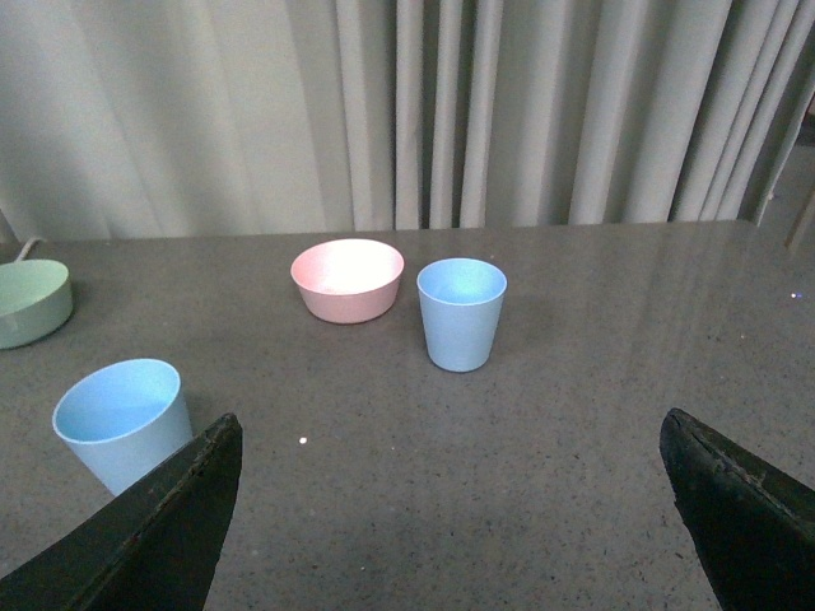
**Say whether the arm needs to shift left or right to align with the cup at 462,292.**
Right

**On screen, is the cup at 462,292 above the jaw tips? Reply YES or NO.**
YES

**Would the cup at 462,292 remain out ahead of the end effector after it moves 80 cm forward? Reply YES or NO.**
NO

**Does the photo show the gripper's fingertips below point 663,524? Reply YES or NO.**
NO

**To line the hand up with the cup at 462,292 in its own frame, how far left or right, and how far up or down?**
Right: 4.1 cm and down: 14.9 cm

